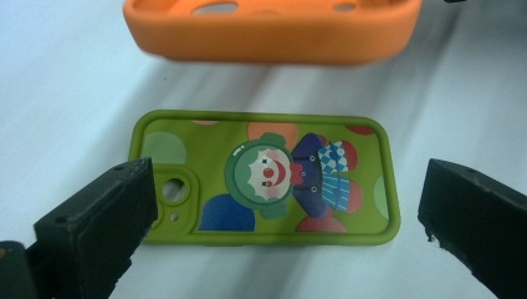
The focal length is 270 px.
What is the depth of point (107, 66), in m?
0.18
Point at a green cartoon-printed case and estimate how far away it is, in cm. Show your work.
Position in the image: (270, 178)
Opposite edges: (264, 113), (264, 243)
Size in pixels = 243 - 113 = 130 px
Real size ≈ 7.4 cm
Depth = focal length * real size / size in pixels = 270 * 7.4 / 130 = 15.4 cm
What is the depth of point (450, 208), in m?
0.08
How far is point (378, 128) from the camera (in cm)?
16.5
